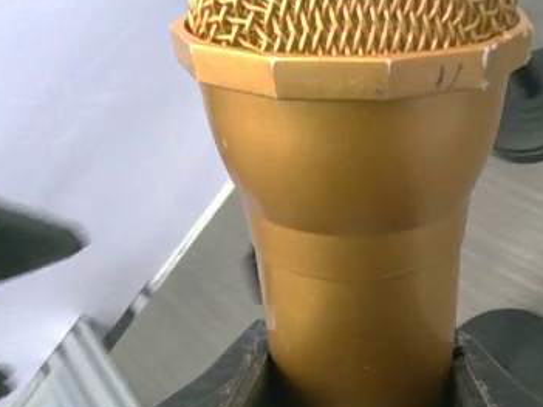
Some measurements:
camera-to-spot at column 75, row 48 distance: 745 mm
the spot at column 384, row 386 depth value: 111 mm
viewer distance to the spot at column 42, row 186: 780 mm
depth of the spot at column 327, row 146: 89 mm
